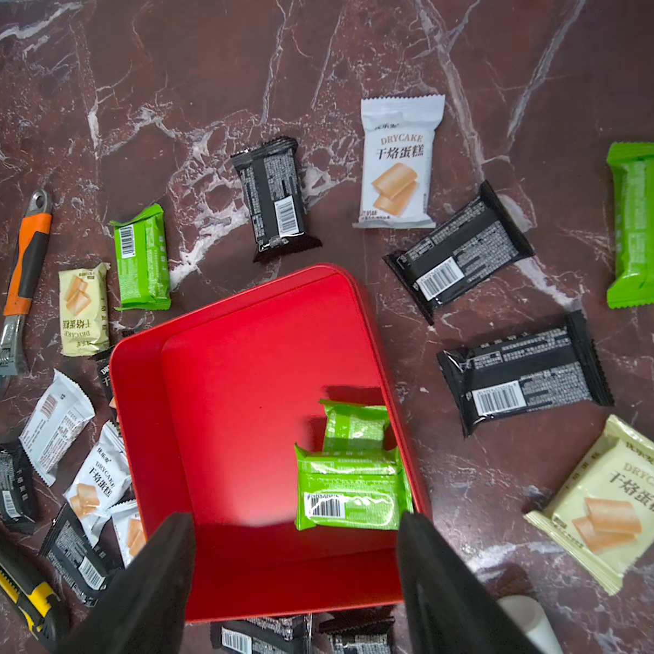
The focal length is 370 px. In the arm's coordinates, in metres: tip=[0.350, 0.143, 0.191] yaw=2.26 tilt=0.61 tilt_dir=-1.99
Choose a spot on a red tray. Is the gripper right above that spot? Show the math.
Red tray: pixel (232, 396)
Where the gripper would land: (367, 421)
Error right in the picture ≈ -0.108 m
Error up in the picture ≈ 0.010 m
Picture right, in the arm's axes = (cos(yaw), sin(yaw)) = (cos(2.26), sin(2.26)) = (-0.636, 0.772)
Picture up, in the arm's axes = (-sin(yaw), cos(yaw)) = (-0.772, -0.636)
Move = error right · picture right + error up · picture up = -0.108 · (-0.636, 0.772) + 0.010 · (-0.772, -0.636) = (0.061, -0.090) m
New position = tip + move = (0.350, 0.143) + (0.061, -0.090) = (0.411, 0.053) m
Length of the move = √(0.061² + (-0.090)²) = 0.109 m
Lined up (within 0.02 m)? 0.109 ≥ 0.02, so no
